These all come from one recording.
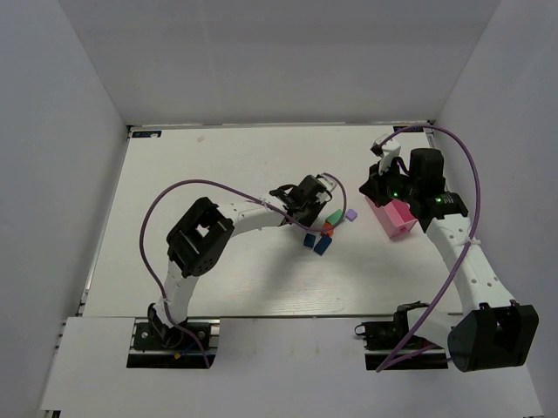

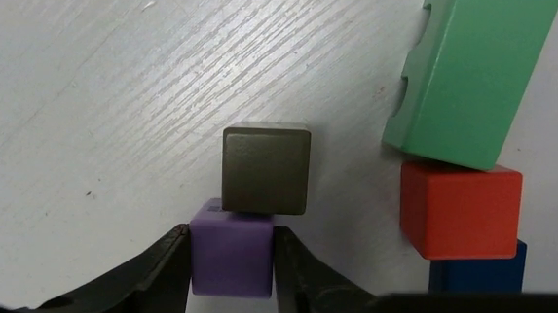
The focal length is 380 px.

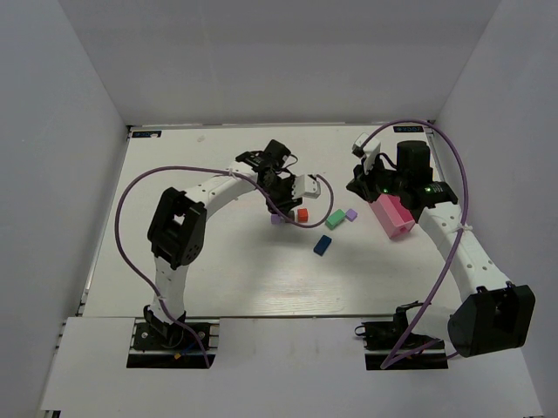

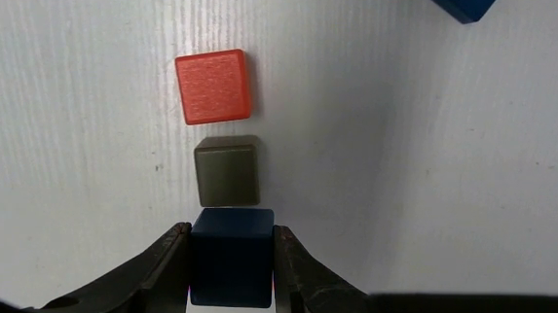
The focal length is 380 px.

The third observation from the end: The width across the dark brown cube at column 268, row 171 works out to 29 millimeters.
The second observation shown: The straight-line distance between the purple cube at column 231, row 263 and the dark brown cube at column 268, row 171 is 36 millimeters.
